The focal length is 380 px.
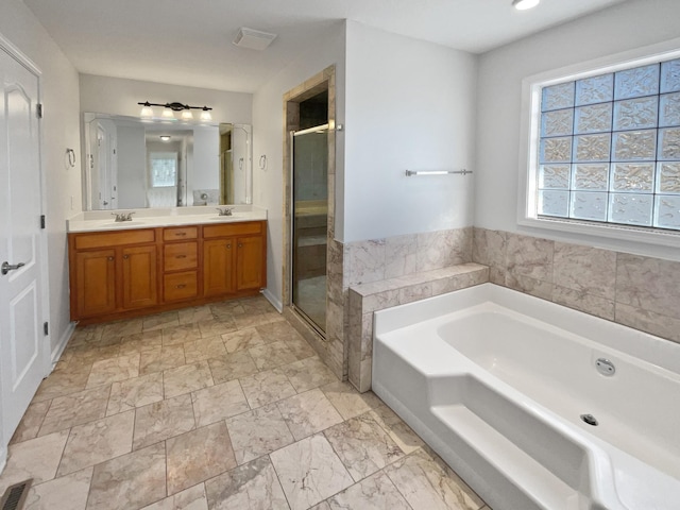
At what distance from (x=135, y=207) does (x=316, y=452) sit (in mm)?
3397

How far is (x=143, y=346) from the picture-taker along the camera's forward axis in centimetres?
318

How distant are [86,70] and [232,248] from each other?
84.9 inches

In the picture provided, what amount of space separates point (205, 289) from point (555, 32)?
12.3 feet

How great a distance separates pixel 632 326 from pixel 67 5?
12.8 ft

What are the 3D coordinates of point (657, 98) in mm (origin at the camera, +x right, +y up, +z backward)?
(1823, 901, -2201)

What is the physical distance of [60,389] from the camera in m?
2.51

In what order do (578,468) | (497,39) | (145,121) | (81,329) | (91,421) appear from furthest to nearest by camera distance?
(145,121) > (81,329) > (497,39) > (91,421) > (578,468)

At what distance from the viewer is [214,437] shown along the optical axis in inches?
82.5

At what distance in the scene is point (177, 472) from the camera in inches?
72.5

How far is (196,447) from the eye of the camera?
2012 millimetres

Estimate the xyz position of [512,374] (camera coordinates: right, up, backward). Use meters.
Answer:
(1.22, -0.84, -2.70)

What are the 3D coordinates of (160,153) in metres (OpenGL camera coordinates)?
(-1.98, 1.12, -4.24)

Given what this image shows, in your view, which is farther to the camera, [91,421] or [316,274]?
[316,274]

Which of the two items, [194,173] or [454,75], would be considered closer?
[454,75]

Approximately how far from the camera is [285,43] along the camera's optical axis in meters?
2.88

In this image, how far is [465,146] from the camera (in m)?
3.15

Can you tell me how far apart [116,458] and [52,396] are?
2.83 ft

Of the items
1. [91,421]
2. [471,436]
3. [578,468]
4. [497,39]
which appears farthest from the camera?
[497,39]

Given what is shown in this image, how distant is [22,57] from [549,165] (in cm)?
339

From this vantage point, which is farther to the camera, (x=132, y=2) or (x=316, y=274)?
(x=316, y=274)

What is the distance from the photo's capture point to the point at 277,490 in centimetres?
175

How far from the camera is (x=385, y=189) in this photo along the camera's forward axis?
2742 millimetres
